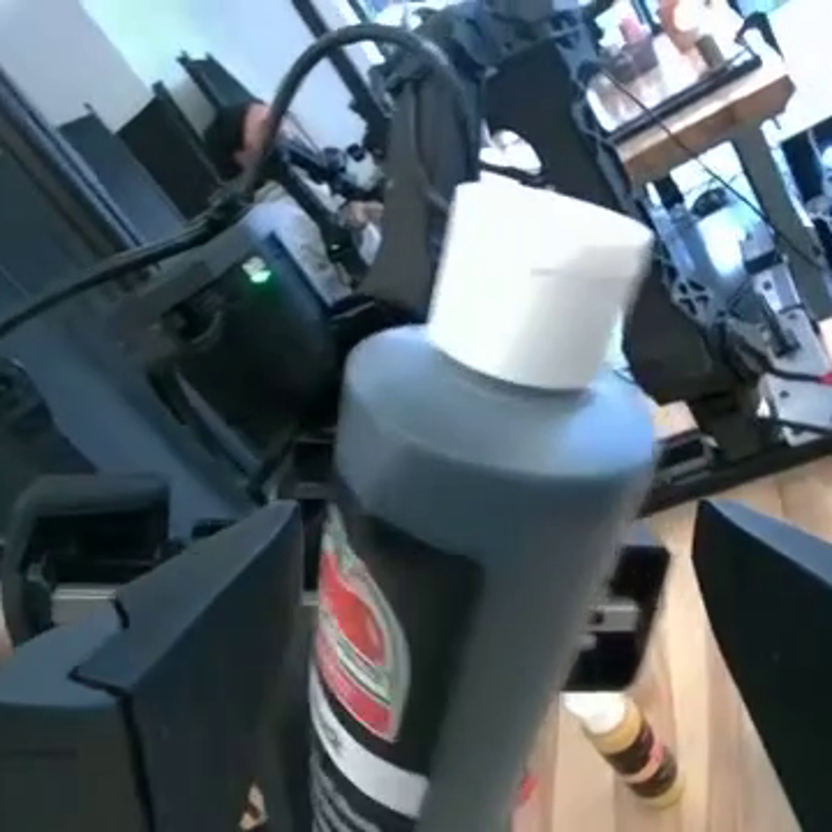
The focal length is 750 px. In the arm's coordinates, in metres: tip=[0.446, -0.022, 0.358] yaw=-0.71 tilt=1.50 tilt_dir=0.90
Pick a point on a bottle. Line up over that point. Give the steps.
Bottle: pixel (498, 442)
Spot straight below the gripper: (517, 536)
Offset right in the image ~ 0.006 m (measured in the arm's xy plane; from this camera angle, the point appears left of the landing spot)
Offset up in the image ~ 0.001 m
Image right, in the arm's axes = (cos(yaw), sin(yaw)) = (cos(-0.71), sin(-0.71)) = (0.758, -0.652)
Image up, in the arm's axes = (-sin(yaw), cos(yaw)) = (0.652, 0.758)
Move = offset right * image right + offset up * image up = 0.006 * (0.758, -0.652) + 0.001 * (0.652, 0.758) = (0.005, -0.003) m
New position = tip + move = (0.446, -0.022) + (0.005, -0.003) = (0.451, -0.025) m
Length of the move = sqrt(0.005**2 + (-0.003)**2) = 0.006 m
Lined up already (within 0.02 m)? 0.006 < 0.02, so yes
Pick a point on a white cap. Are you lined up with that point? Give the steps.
White cap: pixel (544, 264)
Spot straight below the gripper: (517, 536)
Offset right in the image ~ 0.024 m
Offset up in the image ~ 0.006 m
Image right, in the arm's axes = (cos(yaw), sin(yaw)) = (cos(-0.71), sin(-0.71)) = (0.758, -0.652)
Image up, in the arm's axes = (-sin(yaw), cos(yaw)) = (0.652, 0.758)
Move = offset right * image right + offset up * image up = 0.024 * (0.758, -0.652) + 0.006 * (0.652, 0.758) = (0.022, -0.011) m
New position = tip + move = (0.446, -0.022) + (0.022, -0.011) = (0.468, -0.033) m
Length of the move = sqrt(0.022**2 + (-0.011)**2) = 0.025 m
Lined up (within 0.02 m)? 0.025 >= 0.02, so no
